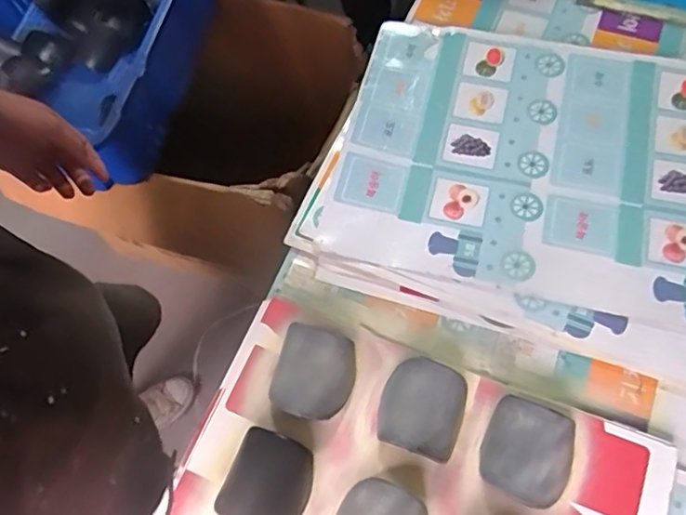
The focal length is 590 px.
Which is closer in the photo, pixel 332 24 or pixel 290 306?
pixel 290 306

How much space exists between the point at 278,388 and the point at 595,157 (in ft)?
1.638

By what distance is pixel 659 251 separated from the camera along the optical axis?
71.9 centimetres

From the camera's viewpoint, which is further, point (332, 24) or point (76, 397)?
point (332, 24)

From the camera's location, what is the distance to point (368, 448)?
0.623m

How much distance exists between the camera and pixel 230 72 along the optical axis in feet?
4.384

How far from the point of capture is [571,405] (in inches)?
25.03

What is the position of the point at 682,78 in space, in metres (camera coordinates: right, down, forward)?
(0.473, -0.249, 0.826)

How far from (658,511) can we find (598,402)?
116mm

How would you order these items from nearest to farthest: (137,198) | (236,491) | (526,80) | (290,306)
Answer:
(236,491) → (290,306) → (526,80) → (137,198)

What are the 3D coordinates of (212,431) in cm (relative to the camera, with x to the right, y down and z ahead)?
(-14.2, 18.9, 64.4)

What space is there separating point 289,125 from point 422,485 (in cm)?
89.6

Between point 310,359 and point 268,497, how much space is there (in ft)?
0.464

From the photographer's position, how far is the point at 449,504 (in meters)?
0.599

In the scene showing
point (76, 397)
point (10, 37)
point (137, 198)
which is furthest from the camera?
point (10, 37)

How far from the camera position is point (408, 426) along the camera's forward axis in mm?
591

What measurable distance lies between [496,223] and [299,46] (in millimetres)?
711

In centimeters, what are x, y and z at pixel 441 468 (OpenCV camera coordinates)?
(10.2, 21.7, 61.0)

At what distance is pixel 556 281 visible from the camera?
2.310ft

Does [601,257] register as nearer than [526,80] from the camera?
Yes

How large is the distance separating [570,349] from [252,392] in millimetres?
360

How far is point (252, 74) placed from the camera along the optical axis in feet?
4.345

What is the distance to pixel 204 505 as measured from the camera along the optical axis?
613 millimetres
